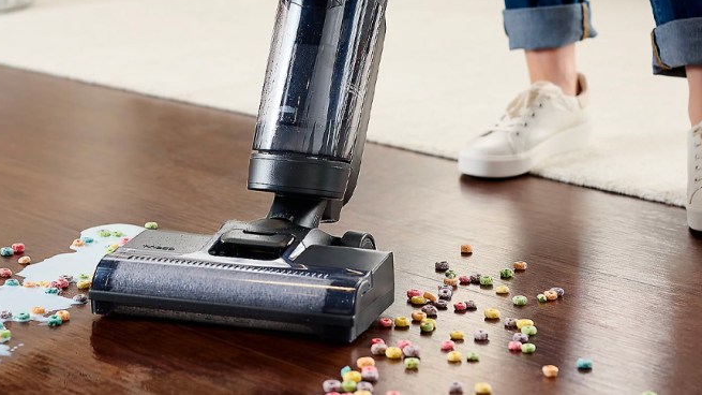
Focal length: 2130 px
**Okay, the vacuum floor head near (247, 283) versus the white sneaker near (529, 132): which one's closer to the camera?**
the vacuum floor head

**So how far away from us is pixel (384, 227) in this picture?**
about 2.56 m

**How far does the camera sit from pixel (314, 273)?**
about 2.17 m

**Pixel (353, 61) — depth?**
about 2.24 m

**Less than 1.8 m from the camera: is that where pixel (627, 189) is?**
no

